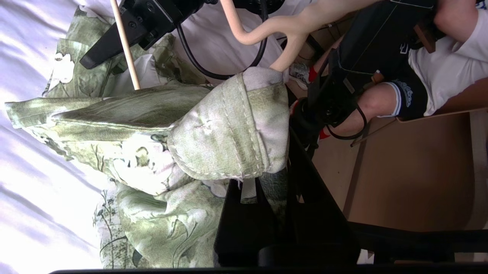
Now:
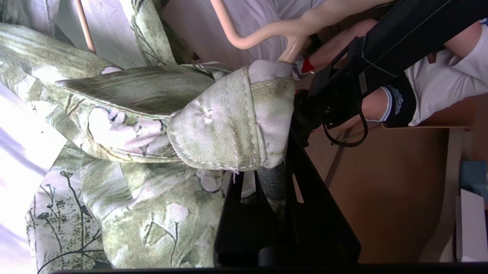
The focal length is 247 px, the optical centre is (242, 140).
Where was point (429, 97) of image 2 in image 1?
[439, 86]
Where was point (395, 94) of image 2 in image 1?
[403, 88]
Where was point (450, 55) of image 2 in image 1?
[453, 41]
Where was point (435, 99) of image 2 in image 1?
[446, 86]
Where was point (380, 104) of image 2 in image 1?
[389, 99]
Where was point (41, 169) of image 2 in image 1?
[96, 186]
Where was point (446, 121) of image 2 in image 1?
[463, 105]
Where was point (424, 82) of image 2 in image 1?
[431, 72]
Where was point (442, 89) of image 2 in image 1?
[452, 75]
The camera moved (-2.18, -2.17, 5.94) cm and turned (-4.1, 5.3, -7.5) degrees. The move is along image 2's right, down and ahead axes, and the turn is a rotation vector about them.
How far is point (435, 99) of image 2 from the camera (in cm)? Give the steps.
In image 1: (446, 86)
Lens distortion: small
With the camera's turn undone = (446, 86) rotated by (4.1, -5.3, 7.5) degrees = (419, 96)
Shift in x = 419 - 435 = -16 px
Pixels from centre = 419 - 242 = 177 px
Depth = (focal length · move right - pixels from centre · move ahead) / shift = (247 · (-2.18) - 177 · 5.94) / (-16) = (-538.46 - 1051.38) / (-16) = -1589.84 / (-16) = 99.4 cm
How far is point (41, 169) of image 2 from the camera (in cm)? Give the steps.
In image 1: (96, 186)
Lens distortion: small
With the camera's turn undone = (96, 186) rotated by (4.1, -5.3, 7.5) degrees = (61, 148)
Shift in y = 148 - 169 = -21 px
Pixels from centre = 148 - 140 = 8 px
Depth = (focal length · move down - pixels from centre · move ahead) / shift = (247 · (-2.17) - 8 · 5.94) / (-21) = (-535.99 - 47.52) / (-21) = -583.51 / (-21) = 27.8 cm
